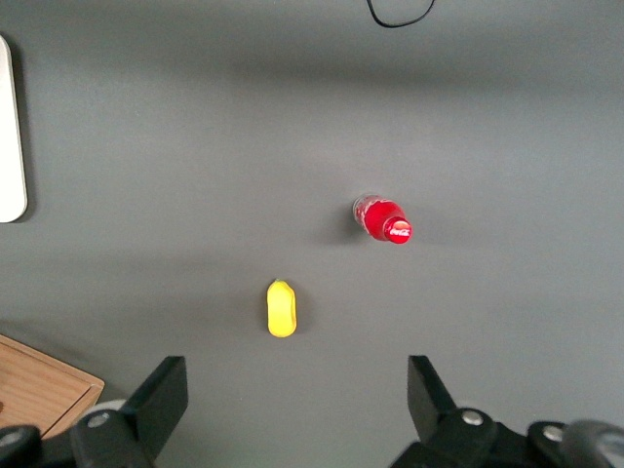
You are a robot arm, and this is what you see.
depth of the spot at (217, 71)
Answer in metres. 0.551 m
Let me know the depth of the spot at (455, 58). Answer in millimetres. 567 mm
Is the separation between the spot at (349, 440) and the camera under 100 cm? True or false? true
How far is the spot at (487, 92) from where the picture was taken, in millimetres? 576 mm
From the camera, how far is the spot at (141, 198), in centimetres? 57.8 cm
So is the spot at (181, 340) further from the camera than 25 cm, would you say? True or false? true
